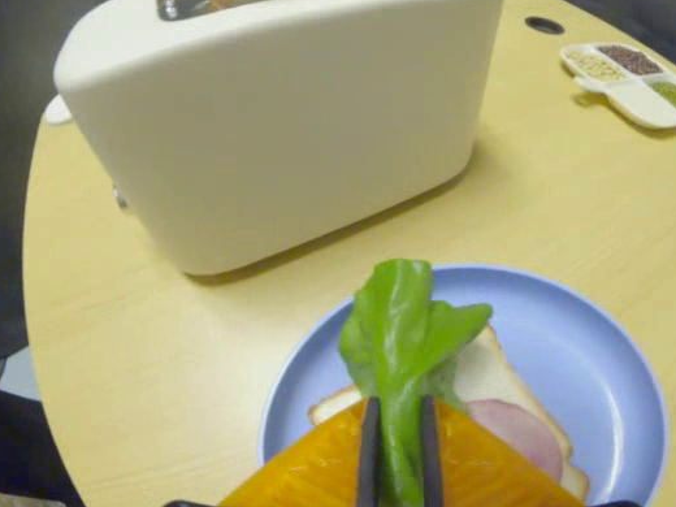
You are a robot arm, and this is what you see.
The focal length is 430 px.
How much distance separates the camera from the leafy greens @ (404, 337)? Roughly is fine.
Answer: 15 centimetres
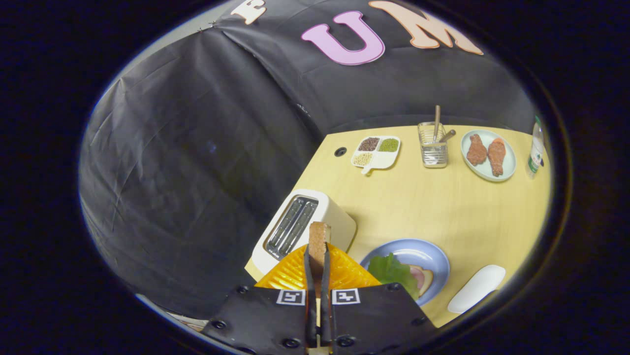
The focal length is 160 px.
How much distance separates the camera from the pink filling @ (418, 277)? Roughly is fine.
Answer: 21 centimetres
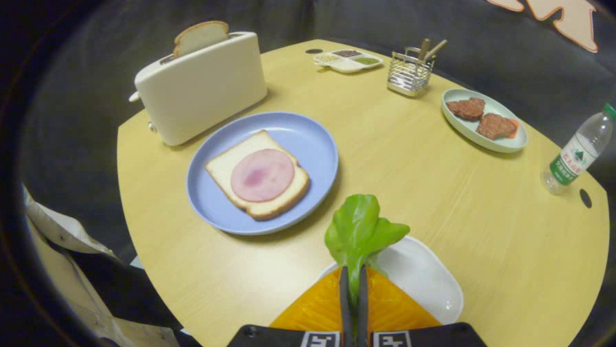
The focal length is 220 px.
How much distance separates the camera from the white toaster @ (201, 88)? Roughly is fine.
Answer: 31 centimetres
